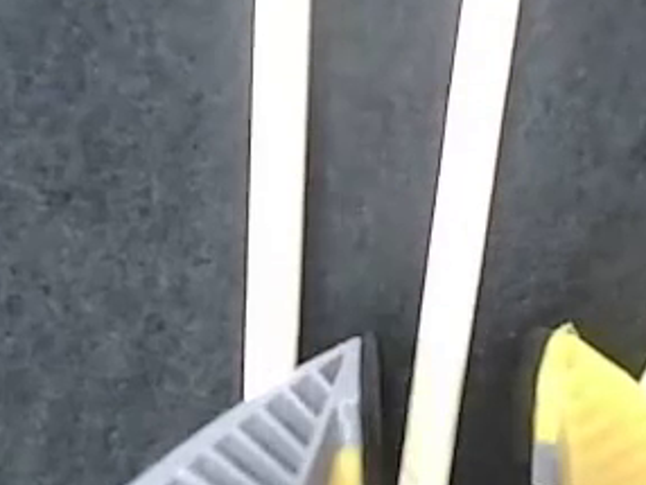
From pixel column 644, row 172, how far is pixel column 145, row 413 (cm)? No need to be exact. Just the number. 6
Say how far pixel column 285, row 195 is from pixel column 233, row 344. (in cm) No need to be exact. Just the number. 2
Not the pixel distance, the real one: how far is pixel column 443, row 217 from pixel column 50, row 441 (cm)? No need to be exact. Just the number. 5
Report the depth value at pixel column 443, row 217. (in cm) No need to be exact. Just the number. 11
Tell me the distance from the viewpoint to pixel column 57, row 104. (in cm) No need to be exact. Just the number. 11
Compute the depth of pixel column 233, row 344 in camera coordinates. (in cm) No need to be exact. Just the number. 12
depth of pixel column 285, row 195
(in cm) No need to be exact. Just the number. 11
